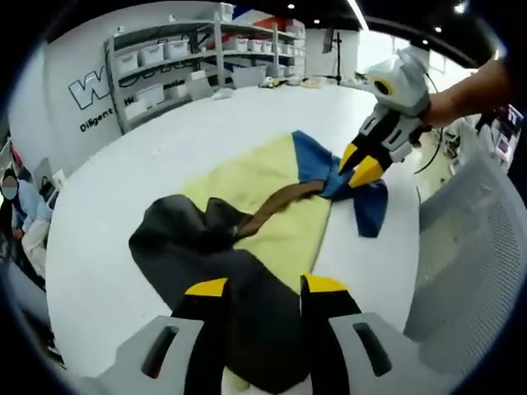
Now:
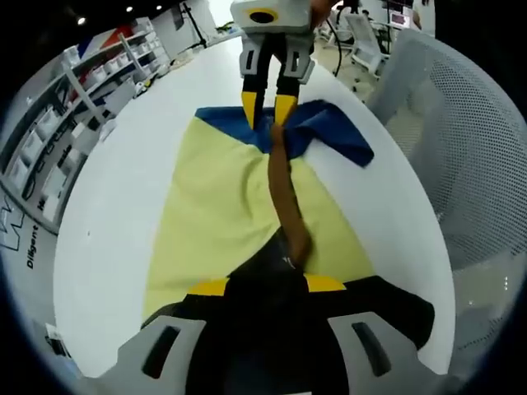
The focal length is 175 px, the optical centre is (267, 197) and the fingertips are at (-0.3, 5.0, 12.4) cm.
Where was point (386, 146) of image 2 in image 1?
[395, 237]
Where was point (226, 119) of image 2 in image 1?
[305, 147]
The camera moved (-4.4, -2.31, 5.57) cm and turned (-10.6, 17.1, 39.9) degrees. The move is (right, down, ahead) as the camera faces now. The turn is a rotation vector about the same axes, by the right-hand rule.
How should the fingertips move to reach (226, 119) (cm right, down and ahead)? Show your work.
Same point in image 1: (305, 147)
Lens distortion: too large to triangulate
Depth by eye ≈ 22.5 cm
Right of the camera ≈ -5.6 cm
Down from the camera ≈ -10.9 cm
Offset = (right, down, depth) - fingertips = (-5.6, -10.9, 22.5) - (-0.3, 5.0, 12.4) = (-5.3, -15.9, 10.1) cm
Is that point where the fingertips would close? no
